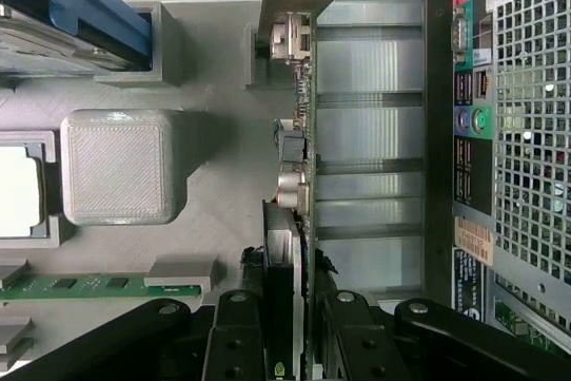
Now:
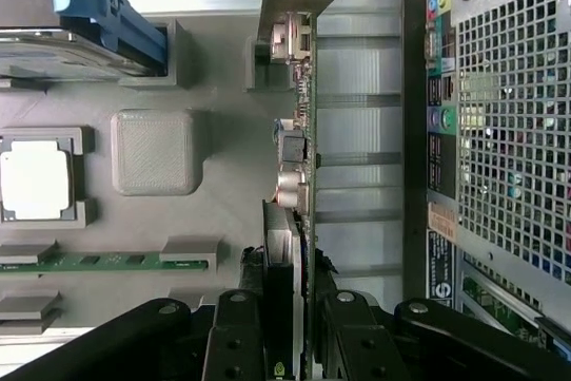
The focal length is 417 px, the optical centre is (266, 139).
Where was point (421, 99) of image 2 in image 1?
[447, 98]
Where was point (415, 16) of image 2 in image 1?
[440, 2]
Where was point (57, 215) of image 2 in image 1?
[26, 232]
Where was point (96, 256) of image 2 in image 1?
[72, 279]
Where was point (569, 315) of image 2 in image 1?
out of view
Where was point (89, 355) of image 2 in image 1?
on the gripper
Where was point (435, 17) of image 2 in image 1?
[465, 2]
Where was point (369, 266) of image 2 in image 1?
[385, 287]
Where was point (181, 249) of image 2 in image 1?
[170, 272]
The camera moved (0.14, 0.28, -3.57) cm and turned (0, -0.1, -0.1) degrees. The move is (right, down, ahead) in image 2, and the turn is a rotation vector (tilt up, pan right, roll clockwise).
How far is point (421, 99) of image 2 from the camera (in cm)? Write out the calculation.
Match in image 1: (447, 98)
Lens distortion: small
Corrected for the turn = (447, 98) rotated by (0, 0.1, 0.1) degrees = (448, 98)
Parallax in x = 448 - 421 = 27 px
Pixels from centre = 448 - 266 = 182 px
Depth = (focal length * move right - pixels from centre * move ahead) / parallax = (417 * 0.14 - 182 * (-3.57)) / 27 = (58.38 - (-649.74)) / 27 = 708.12 / 27 = 26.2 cm
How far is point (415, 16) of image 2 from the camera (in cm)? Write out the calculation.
Match in image 1: (440, 2)
Lens distortion: small
Corrected for the turn = (440, 2) rotated by (0, 0.1, 0.1) degrees = (441, 2)
Parallax in x = 441 - 415 = 26 px
Pixels from centre = 441 - 266 = 175 px
Depth = (focal length * move right - pixels from centre * move ahead) / parallax = (417 * 0.14 - 175 * (-3.57)) / 26 = (58.38 - (-624.75)) / 26 = 683.13 / 26 = 26.3 cm
